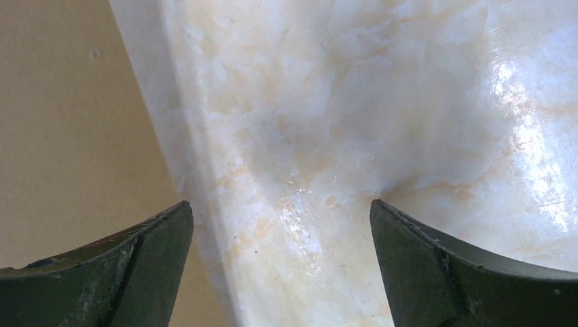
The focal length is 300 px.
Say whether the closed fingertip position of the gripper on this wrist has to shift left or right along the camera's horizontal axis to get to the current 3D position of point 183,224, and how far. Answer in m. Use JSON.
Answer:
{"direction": "left", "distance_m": 0.043}

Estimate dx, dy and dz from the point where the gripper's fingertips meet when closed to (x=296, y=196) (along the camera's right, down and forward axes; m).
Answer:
(0.008, -0.002, 0.026)

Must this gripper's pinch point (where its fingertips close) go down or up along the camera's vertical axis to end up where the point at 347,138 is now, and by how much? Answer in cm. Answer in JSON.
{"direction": "up", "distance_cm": 3.4}

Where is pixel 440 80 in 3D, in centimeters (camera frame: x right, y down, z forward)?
(6.5, -3.7, 12.6)

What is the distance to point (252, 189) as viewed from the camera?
188 millimetres

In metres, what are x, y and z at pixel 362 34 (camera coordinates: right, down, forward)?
(0.034, -0.060, 0.135)

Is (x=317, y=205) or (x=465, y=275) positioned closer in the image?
(x=465, y=275)

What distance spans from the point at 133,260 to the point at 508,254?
0.507 ft

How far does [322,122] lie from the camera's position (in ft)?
0.509

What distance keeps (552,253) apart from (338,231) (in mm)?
95

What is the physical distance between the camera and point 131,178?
0.606ft

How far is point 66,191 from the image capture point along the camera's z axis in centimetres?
17.3

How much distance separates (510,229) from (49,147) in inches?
9.71

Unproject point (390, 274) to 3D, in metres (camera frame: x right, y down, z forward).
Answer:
(0.042, 0.045, 0.120)

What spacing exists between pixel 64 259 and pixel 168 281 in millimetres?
45

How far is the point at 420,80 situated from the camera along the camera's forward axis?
13.0cm

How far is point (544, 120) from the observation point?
0.114 meters

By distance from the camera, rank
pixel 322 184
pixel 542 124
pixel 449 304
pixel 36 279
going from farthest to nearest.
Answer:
1. pixel 322 184
2. pixel 542 124
3. pixel 449 304
4. pixel 36 279

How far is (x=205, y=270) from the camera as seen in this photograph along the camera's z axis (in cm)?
23.0

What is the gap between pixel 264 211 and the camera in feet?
0.619

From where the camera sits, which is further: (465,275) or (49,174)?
(49,174)

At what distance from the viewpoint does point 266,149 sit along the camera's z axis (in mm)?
175

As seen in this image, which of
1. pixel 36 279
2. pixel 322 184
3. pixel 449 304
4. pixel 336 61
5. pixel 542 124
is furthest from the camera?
pixel 322 184

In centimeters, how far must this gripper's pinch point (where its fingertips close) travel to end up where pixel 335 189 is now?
3.3

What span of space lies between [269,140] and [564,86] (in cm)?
13.2

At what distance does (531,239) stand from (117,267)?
0.160 meters

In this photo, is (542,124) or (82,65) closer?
(542,124)
